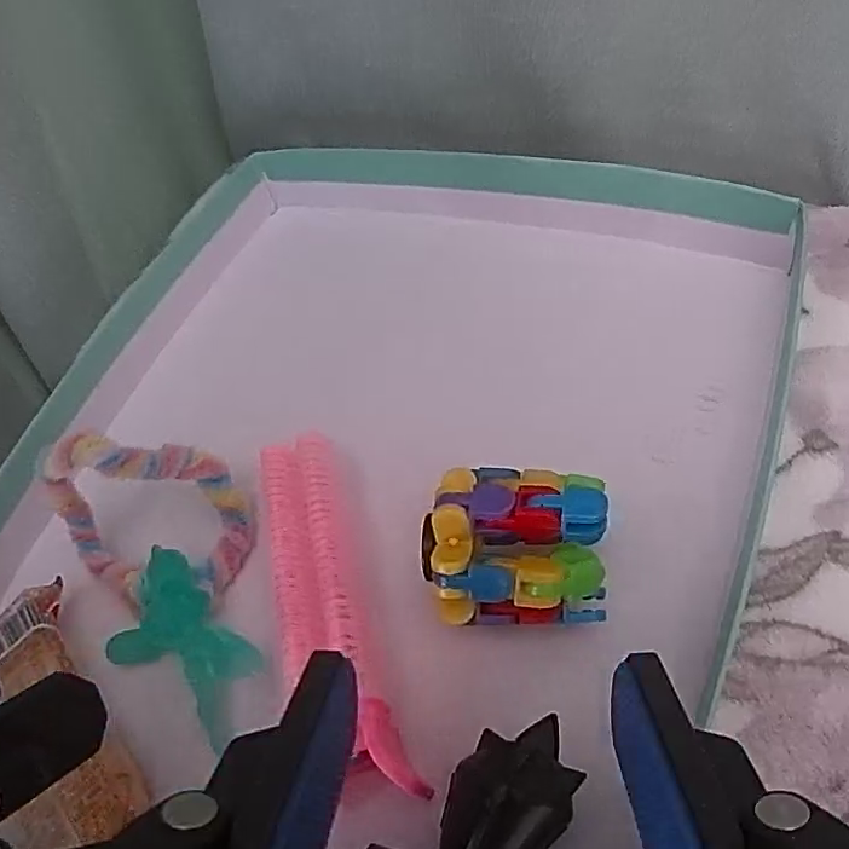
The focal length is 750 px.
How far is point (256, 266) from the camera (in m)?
0.300
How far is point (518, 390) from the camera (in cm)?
23.5
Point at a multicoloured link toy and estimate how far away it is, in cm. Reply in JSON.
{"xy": [507, 537], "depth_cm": 17.9}
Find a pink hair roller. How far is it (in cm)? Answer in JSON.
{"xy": [305, 520], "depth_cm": 19.4}
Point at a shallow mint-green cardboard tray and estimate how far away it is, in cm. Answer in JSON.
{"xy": [305, 166], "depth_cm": 29.7}
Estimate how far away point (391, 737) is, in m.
0.162
